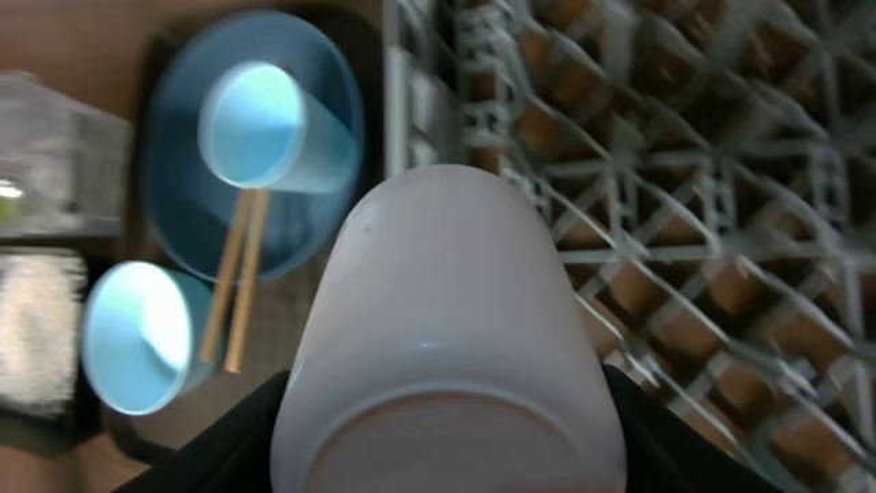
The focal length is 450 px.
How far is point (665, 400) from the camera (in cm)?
25.4
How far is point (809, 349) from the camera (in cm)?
22.7
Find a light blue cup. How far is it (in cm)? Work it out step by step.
Position in the image: (147, 307)
Endpoints: (142, 262), (151, 413)
Span in the image = sqrt((151 - 142)**2 + (413 - 262)**2) = 151 px
Real span ~ 12.1 cm
Distance = focal length * real span / span in the image = 450 * 12.1 / 151 = 36.1 cm
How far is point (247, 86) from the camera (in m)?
0.283
